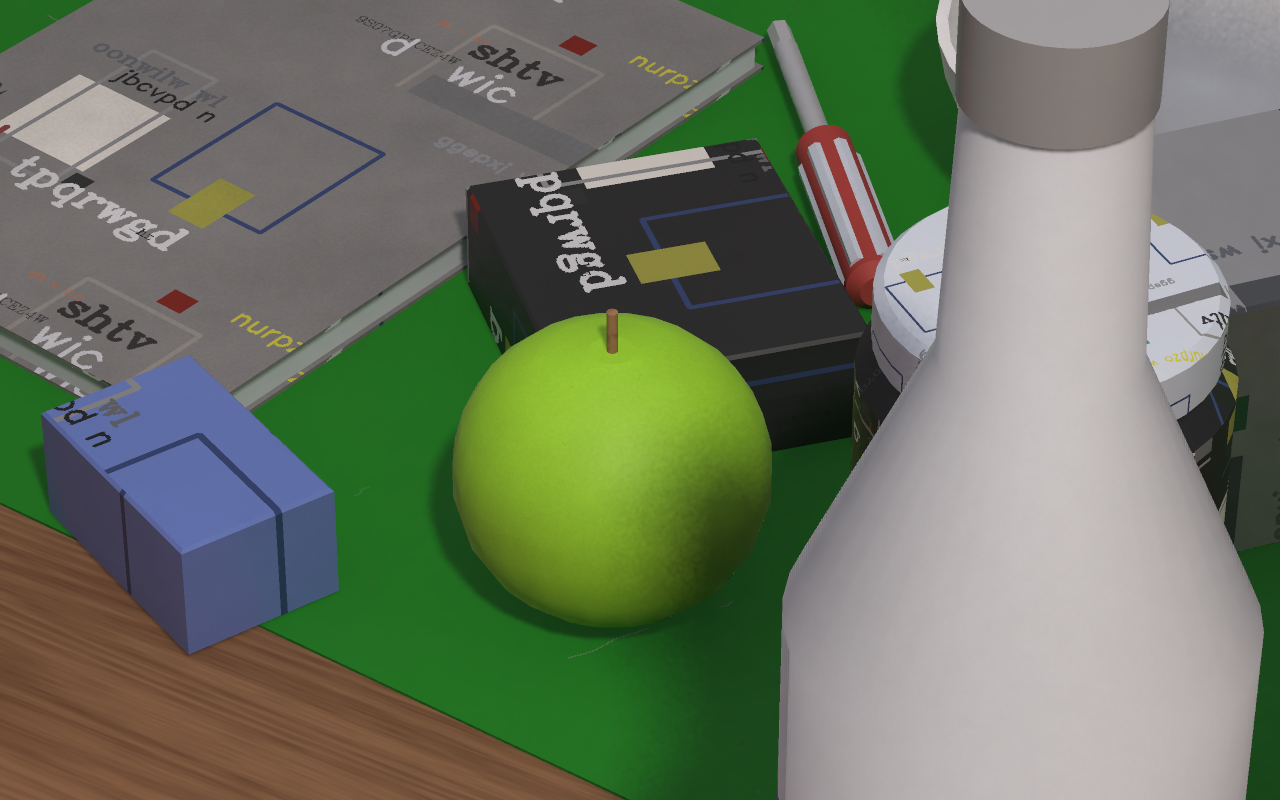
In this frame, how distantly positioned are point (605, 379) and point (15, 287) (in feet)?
0.619

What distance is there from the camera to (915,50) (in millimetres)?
1198

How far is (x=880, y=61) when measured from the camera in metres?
1.194

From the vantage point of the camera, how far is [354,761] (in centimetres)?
97.1

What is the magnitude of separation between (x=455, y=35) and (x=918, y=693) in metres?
0.523

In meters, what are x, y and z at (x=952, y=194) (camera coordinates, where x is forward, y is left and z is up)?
(0.668, -0.046, 0.030)

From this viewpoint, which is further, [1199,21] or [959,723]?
[1199,21]

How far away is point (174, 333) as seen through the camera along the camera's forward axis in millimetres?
1079

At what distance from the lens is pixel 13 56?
1.177m

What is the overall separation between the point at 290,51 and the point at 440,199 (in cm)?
8.0

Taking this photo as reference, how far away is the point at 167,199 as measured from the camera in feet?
3.688

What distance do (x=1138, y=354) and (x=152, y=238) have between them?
0.474 meters

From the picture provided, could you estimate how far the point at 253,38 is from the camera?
1184 mm

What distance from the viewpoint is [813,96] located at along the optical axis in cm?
116.1

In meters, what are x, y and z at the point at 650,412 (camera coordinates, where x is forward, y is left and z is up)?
(0.969, -0.002, -0.003)

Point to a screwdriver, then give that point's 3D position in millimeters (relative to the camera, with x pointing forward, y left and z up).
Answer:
[834,180], at (1123, -48, 54)

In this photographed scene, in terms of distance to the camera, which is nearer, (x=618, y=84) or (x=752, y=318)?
(x=752, y=318)
